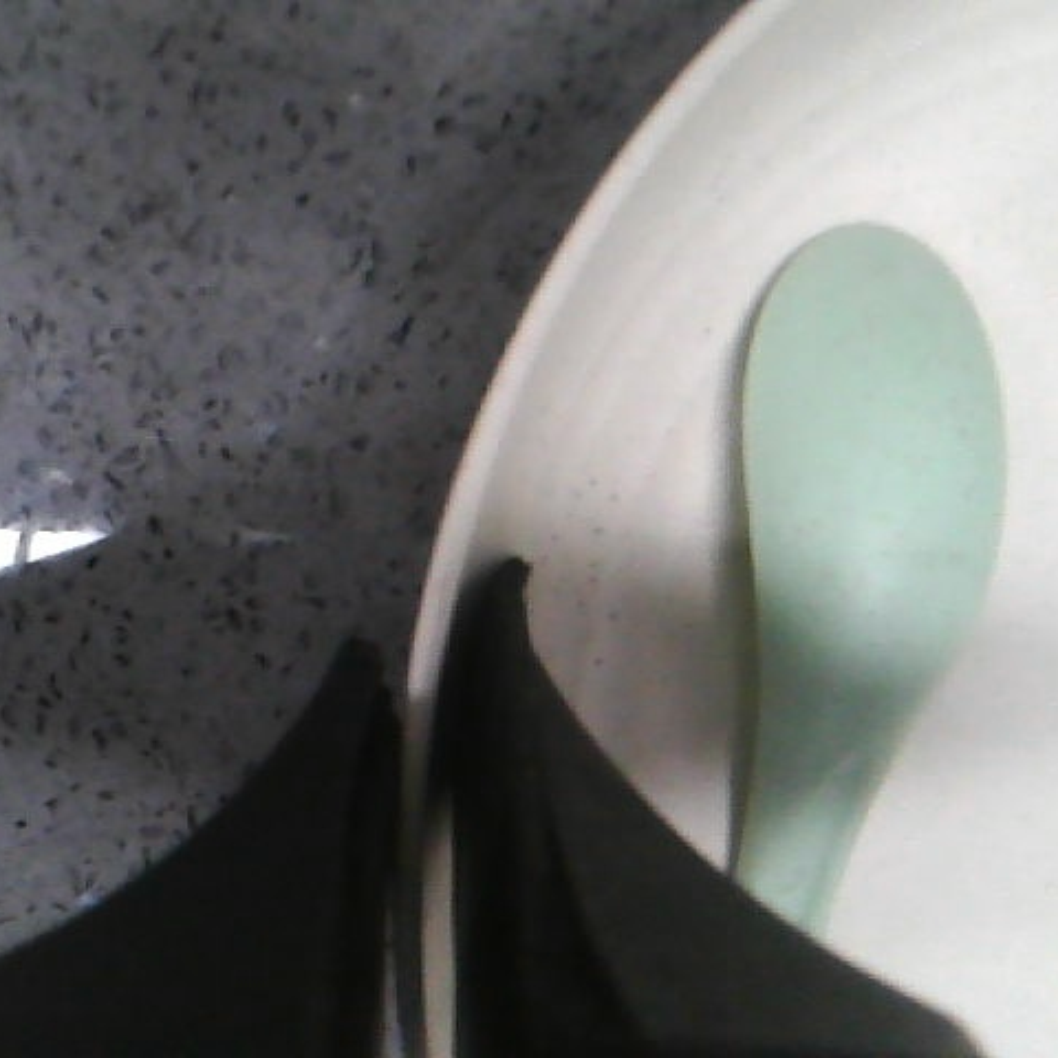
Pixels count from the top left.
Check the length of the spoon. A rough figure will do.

About 0.08 metres

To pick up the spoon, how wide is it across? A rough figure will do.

About 0.03 metres

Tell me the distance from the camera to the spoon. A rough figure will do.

About 0.15 metres

